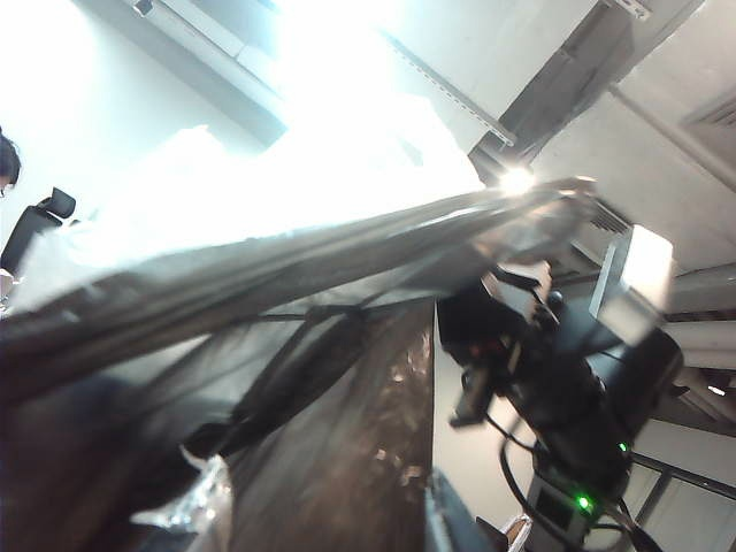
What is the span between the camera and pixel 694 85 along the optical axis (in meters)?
2.28

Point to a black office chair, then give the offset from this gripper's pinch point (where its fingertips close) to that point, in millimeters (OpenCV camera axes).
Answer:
(35,224), offset (-2018, -350, 3008)

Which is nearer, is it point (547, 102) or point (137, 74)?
point (547, 102)

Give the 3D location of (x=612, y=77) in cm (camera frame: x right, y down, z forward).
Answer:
(116.2, -99.1, 260.0)

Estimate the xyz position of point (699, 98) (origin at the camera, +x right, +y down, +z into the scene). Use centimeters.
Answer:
(142.2, -79.2, 231.5)

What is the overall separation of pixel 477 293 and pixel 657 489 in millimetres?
4656

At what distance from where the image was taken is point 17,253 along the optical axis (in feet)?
9.97

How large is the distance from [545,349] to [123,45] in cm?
547.3

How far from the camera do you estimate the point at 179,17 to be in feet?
14.65

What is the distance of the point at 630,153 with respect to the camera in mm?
2843

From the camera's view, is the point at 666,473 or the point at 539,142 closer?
the point at 539,142

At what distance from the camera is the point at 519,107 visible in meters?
2.98

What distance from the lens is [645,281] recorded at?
0.846ft

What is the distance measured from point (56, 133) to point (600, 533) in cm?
503.4

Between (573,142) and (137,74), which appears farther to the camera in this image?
(137,74)

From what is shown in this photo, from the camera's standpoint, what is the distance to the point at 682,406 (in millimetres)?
4164

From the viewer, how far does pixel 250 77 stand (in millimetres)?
4479

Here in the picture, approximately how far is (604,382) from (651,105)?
2.61 metres
